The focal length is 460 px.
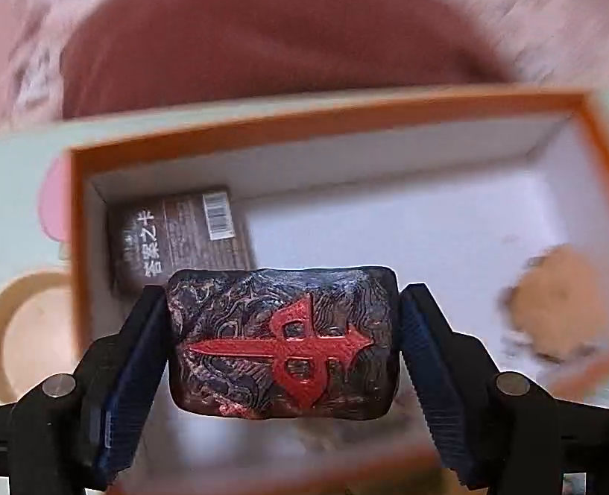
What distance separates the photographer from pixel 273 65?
0.798ft

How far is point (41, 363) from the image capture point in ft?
0.62

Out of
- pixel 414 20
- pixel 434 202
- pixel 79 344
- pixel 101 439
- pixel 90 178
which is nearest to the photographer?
pixel 101 439

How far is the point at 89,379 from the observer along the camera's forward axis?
79 millimetres

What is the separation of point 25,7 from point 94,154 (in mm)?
426

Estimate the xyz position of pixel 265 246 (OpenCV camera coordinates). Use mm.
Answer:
(-18, 0, 215)

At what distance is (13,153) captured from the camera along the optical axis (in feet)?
0.71

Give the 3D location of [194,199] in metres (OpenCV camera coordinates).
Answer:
(-0.047, -0.020, 0.195)

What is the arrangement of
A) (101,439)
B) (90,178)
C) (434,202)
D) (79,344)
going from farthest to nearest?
1. (434,202)
2. (90,178)
3. (79,344)
4. (101,439)

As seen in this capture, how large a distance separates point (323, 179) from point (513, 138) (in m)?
0.11

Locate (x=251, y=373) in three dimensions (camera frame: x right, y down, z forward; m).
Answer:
(-0.012, 0.029, 0.102)

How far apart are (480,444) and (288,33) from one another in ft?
0.80

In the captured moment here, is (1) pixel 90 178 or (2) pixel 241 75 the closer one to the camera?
(1) pixel 90 178

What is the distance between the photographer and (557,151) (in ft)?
0.71

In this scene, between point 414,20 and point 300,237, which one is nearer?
point 300,237

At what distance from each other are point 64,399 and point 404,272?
17.4cm

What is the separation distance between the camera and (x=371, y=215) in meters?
0.23

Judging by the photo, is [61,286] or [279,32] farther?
[279,32]

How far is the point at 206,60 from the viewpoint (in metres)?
0.24

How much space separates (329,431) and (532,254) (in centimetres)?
14.1

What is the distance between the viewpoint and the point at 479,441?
0.07 meters

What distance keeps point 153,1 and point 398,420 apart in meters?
0.28

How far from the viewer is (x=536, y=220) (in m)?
0.24
